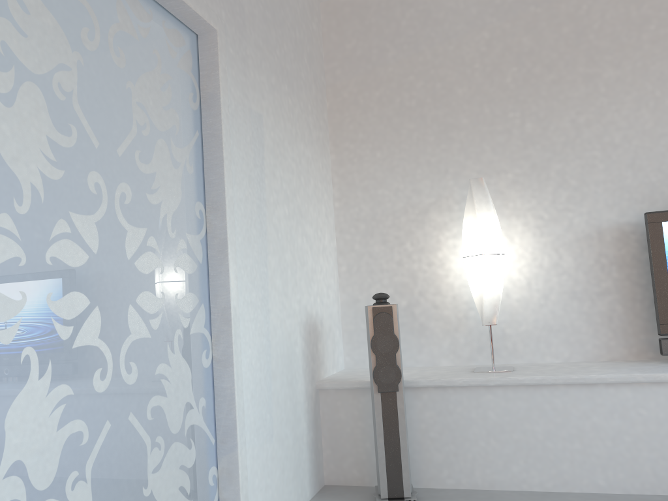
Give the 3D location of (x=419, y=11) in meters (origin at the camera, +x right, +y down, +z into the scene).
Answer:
(0.63, -1.78, 4.31)

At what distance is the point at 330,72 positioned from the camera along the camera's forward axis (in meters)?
4.49

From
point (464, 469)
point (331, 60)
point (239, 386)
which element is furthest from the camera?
point (331, 60)

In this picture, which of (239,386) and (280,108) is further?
(280,108)

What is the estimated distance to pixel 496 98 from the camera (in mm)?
4098

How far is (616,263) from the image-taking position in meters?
3.79

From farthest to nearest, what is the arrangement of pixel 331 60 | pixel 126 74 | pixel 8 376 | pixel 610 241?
pixel 331 60 → pixel 610 241 → pixel 126 74 → pixel 8 376

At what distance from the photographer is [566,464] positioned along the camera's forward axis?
3.26 metres

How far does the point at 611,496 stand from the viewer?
10.3 feet

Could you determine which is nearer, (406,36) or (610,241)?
(610,241)

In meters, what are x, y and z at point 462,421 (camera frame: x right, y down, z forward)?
(0.77, 1.01, 3.44)

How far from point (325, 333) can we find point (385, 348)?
76 centimetres

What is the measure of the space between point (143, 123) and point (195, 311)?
83 cm

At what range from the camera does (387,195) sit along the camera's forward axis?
4.29 m

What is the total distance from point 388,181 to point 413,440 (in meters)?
1.84

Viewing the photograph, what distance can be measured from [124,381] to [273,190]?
5.00ft

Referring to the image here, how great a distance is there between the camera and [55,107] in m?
1.85

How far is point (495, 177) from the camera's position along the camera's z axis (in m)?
4.06

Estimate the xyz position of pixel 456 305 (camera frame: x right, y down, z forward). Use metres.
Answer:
(0.87, 0.39, 4.08)

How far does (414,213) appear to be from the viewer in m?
4.22

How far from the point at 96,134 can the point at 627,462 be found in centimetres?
311

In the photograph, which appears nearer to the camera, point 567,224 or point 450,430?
point 450,430

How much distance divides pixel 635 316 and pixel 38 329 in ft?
11.4
